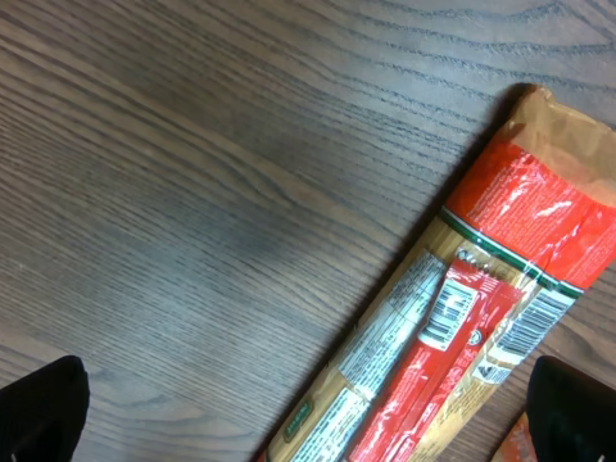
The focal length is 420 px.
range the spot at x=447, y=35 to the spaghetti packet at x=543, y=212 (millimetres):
91
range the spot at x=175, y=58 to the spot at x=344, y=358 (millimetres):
172
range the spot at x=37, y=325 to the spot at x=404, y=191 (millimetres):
224
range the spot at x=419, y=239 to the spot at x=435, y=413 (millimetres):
90
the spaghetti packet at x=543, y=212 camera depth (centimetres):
18.2
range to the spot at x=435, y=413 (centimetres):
21.2
